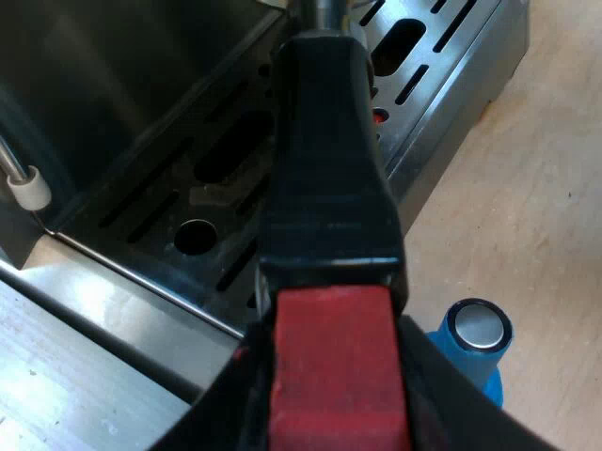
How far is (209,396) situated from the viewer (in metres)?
0.087

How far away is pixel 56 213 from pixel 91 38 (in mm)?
77

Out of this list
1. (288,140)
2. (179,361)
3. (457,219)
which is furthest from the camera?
(457,219)

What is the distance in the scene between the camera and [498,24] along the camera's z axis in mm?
338

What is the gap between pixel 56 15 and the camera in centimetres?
21.0

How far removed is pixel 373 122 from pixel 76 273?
17.0 cm

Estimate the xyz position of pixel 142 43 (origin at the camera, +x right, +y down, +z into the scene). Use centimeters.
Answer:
(-7.4, -8.8, 25.7)

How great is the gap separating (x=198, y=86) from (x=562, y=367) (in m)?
0.233

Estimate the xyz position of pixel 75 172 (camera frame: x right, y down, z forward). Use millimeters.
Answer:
(-102, -30, 252)

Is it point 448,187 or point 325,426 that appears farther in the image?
point 448,187

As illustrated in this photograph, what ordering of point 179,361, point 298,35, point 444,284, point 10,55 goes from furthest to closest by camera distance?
point 444,284
point 179,361
point 10,55
point 298,35

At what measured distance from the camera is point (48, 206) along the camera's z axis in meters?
0.245

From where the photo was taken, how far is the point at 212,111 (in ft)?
0.977

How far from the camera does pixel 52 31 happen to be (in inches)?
8.31

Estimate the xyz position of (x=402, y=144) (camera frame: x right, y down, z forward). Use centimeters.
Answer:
(4.7, -4.8, 28.5)

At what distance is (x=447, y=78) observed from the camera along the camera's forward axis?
312 millimetres

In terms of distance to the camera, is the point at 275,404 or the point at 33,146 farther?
the point at 33,146

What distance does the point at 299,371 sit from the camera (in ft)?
0.289

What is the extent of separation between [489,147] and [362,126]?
0.266 m

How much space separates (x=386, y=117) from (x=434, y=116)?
0.081ft

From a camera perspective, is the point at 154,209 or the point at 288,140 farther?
the point at 154,209

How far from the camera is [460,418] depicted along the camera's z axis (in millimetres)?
79

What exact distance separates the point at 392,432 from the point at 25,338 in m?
0.194
